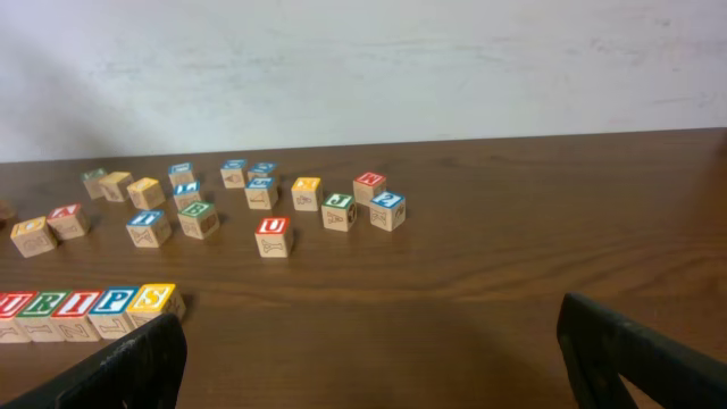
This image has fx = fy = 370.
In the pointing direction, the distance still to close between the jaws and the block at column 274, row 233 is 25.1 cm.
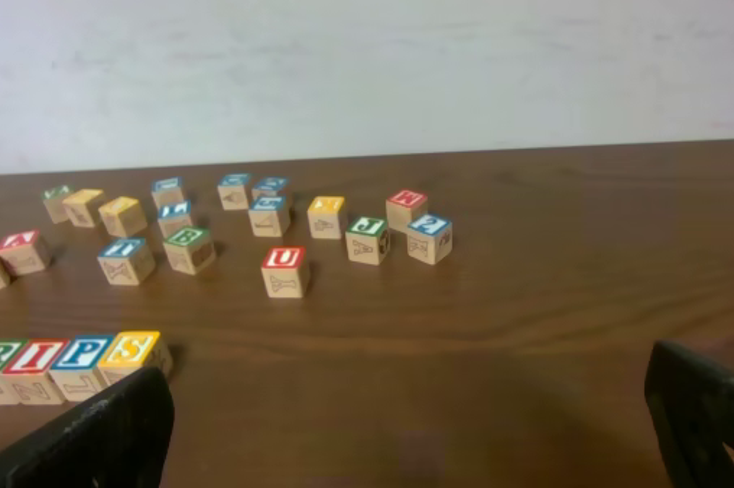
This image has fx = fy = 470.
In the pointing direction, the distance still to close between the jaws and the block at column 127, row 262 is 27.5 cm.
